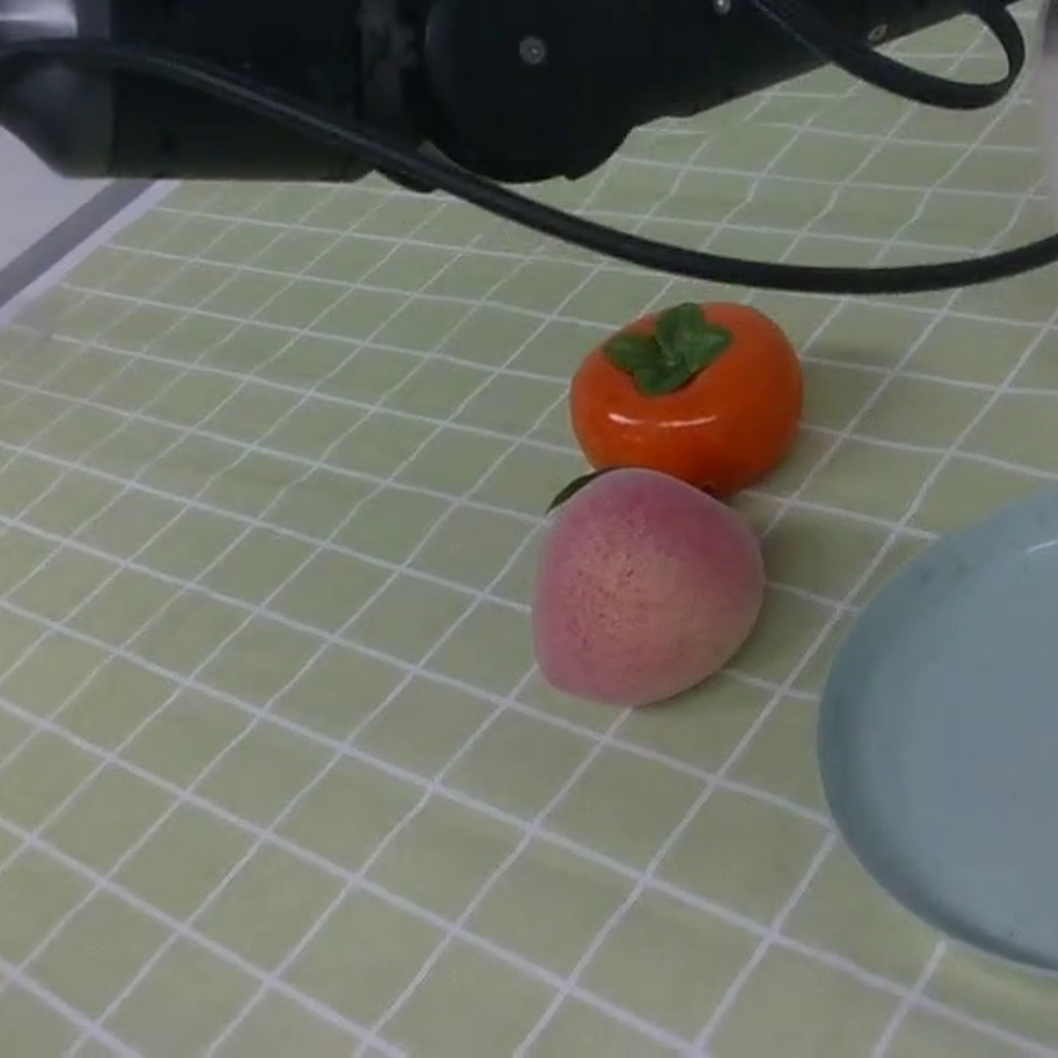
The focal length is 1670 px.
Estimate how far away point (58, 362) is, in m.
0.960
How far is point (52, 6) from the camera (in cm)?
34.9
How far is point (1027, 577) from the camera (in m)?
0.553
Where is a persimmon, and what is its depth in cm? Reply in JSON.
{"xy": [690, 382], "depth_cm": 60.9}
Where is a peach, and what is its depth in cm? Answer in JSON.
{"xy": [647, 599], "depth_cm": 52.7}
